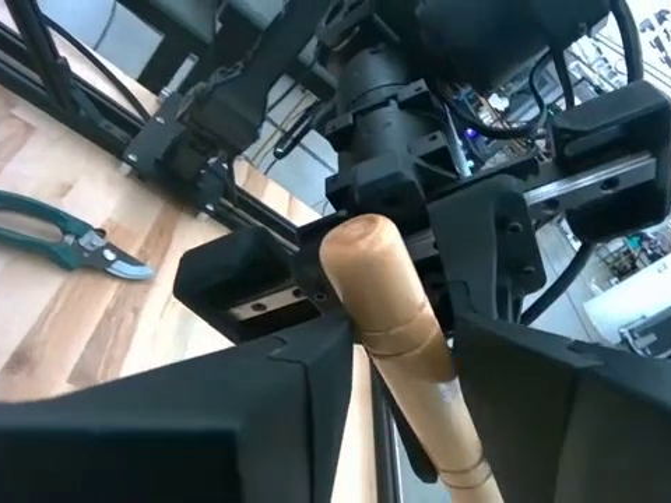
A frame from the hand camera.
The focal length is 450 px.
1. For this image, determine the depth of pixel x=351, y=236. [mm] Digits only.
95
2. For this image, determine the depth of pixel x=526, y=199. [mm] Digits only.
146
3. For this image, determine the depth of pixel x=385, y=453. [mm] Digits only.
562
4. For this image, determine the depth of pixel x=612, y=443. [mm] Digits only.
52
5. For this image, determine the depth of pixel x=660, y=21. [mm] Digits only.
4507
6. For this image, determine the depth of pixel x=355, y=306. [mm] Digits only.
98
